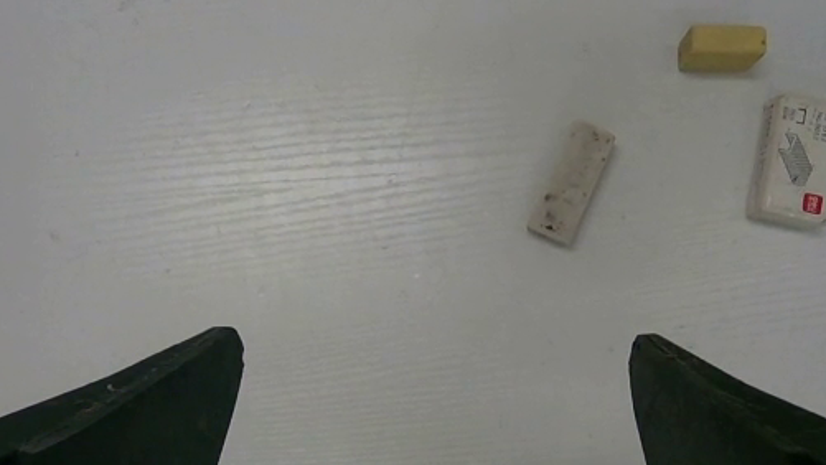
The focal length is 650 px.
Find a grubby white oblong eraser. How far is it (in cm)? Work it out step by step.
Pixel: (793, 187)
Edge pixels: (786, 225), (808, 97)
Size in pixels = √((808 - 786)² + (225 - 97)²) = 130 px
Physical size ≈ 5.7 cm
Distance from the camera = focal length · physical size / size in pixels = 650 · 5.7 / 130 = 28.5 cm
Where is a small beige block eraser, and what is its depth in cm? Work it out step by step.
Pixel: (713, 46)
Edge pixels: (680, 48), (765, 48)
Size in pixels = 765 - 680 = 85 px
Physical size ≈ 3.5 cm
Distance from the camera = focal length · physical size / size in pixels = 650 · 3.5 / 85 = 26.8 cm
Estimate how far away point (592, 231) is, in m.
0.293
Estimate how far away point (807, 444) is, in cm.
8.2
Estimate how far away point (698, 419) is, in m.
0.106
